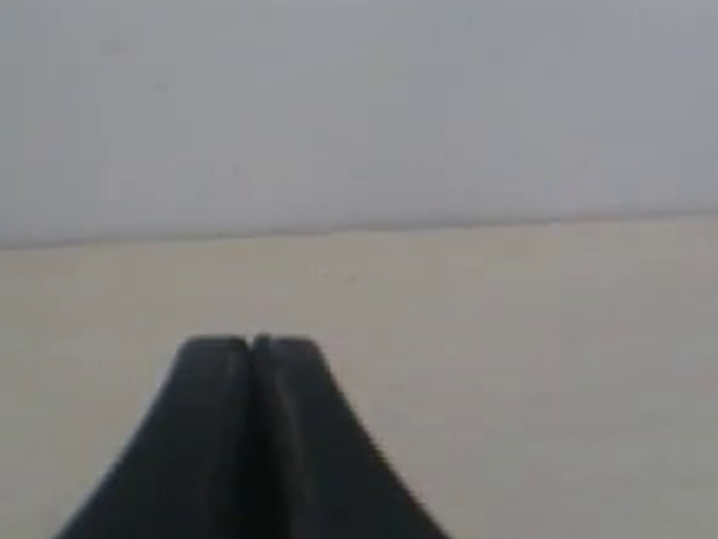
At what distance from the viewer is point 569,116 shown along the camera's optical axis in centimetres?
80.3

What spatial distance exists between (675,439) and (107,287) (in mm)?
303

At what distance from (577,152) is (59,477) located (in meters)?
0.450

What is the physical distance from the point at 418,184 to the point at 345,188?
0.169 ft

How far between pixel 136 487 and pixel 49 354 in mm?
521

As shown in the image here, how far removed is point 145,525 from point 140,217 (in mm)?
649

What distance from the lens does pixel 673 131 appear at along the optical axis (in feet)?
2.759

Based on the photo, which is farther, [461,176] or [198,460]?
[461,176]

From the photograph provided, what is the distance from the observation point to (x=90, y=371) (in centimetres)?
58.0

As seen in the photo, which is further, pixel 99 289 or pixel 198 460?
pixel 99 289

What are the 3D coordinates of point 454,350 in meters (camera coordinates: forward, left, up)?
(0.639, -0.049, -0.041)

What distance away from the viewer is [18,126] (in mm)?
660

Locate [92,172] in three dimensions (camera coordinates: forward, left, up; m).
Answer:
(0.692, 0.158, 0.057)

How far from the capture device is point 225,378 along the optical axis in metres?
0.105

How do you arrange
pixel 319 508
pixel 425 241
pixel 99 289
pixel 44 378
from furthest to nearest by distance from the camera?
1. pixel 425 241
2. pixel 99 289
3. pixel 44 378
4. pixel 319 508

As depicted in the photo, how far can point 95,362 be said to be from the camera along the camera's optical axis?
0.587 metres

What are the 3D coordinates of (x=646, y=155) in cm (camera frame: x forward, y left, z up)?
(84.4, -19.9, 8.1)

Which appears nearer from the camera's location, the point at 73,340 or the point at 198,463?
the point at 198,463

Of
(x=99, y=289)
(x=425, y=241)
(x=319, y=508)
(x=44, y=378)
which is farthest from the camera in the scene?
(x=425, y=241)

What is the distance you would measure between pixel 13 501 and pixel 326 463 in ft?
1.392

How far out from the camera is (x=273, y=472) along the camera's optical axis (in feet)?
0.306

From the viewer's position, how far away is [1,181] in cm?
67.4

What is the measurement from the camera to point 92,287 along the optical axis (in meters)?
0.659
